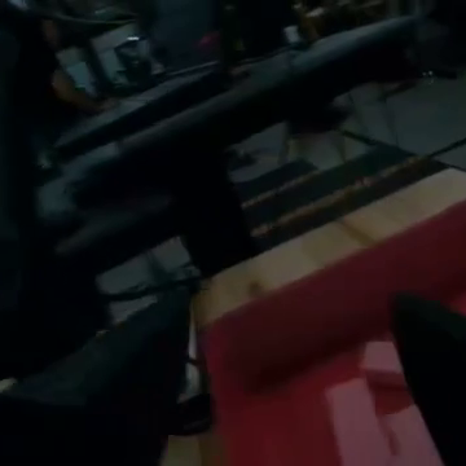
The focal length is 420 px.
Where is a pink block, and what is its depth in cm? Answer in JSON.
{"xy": [361, 434], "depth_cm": 21.8}
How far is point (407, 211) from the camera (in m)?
0.420
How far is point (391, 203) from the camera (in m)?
0.445
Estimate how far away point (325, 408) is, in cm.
24.5
